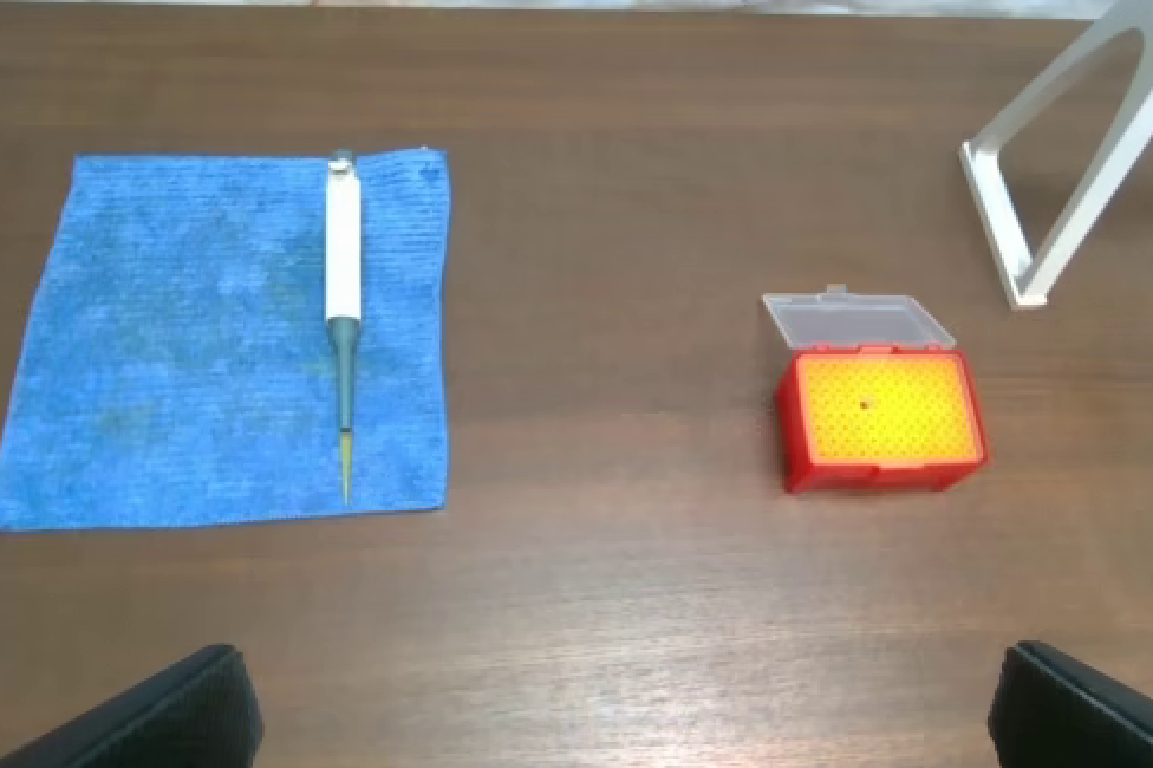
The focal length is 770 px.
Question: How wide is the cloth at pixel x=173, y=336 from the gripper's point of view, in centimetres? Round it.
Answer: 30 centimetres

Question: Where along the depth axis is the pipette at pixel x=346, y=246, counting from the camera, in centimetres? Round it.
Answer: 56 centimetres

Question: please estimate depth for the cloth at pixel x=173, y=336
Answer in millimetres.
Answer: 551 millimetres

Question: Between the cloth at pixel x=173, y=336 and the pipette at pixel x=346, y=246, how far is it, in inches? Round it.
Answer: 5 inches

